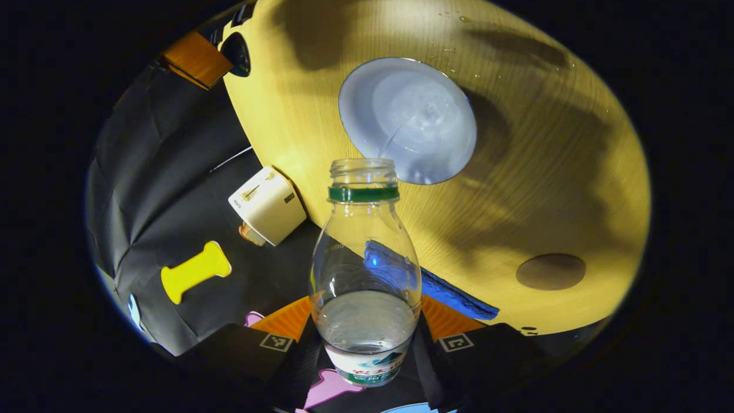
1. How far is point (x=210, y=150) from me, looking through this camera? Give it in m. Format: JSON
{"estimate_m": 0.560}
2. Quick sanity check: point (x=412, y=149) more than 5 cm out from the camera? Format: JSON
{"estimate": true}
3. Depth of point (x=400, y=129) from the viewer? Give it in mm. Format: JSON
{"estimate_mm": 116}
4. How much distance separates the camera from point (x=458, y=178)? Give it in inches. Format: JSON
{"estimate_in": 6.7}
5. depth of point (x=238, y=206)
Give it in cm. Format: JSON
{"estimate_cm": 39.2}
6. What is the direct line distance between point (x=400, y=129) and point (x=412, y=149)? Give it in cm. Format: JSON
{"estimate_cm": 1.7}
